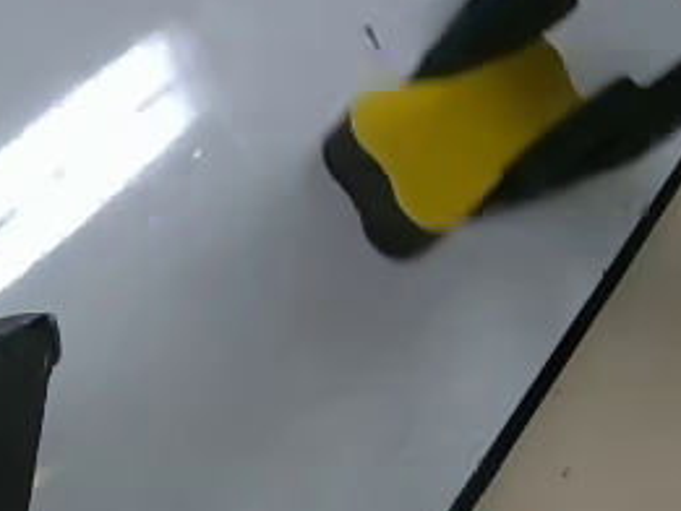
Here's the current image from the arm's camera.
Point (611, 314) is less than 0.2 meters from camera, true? no
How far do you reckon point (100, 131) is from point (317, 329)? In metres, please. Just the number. 0.063
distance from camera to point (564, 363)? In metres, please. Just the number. 0.258
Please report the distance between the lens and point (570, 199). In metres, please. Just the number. 0.276
